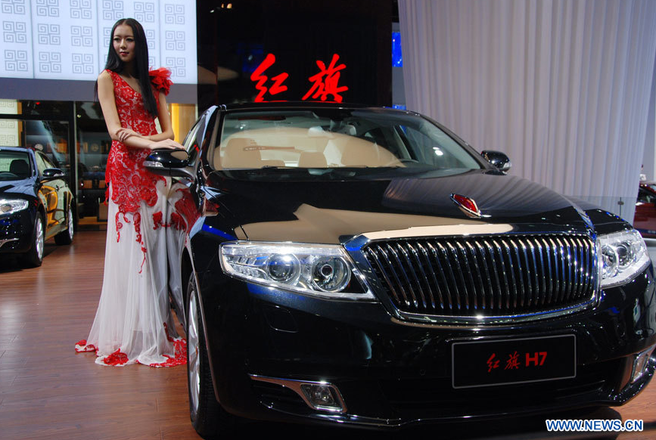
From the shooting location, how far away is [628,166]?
204 inches

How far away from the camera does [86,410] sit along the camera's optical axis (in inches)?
93.4

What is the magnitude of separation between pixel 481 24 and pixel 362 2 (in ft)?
8.36

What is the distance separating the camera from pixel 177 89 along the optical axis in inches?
352

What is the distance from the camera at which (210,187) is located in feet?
7.17

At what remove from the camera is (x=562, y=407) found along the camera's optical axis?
67.2 inches

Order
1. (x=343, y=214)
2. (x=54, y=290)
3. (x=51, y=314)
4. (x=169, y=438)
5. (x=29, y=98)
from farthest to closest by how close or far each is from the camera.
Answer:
(x=29, y=98) > (x=54, y=290) > (x=51, y=314) > (x=169, y=438) > (x=343, y=214)

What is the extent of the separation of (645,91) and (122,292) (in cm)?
437

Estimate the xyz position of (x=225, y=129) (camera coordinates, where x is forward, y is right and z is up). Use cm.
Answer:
(263, -42, 37)

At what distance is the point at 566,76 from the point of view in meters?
5.03

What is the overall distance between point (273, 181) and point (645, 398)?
1.66 m

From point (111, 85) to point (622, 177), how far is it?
4.05 m

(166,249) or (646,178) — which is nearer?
(166,249)

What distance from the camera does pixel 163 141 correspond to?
2885 millimetres

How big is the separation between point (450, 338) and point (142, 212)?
194 cm

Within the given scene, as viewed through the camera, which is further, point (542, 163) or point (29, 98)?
point (29, 98)

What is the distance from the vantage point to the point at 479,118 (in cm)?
518

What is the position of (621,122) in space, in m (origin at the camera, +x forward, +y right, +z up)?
(5.13, 2.35, 0.78)

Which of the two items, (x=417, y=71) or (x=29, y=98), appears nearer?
(x=417, y=71)

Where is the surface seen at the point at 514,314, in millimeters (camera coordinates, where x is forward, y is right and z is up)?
(1662, 485, -246)

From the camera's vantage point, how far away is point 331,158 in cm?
260

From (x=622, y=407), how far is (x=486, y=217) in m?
1.12

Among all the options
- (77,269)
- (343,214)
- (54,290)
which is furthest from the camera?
(77,269)
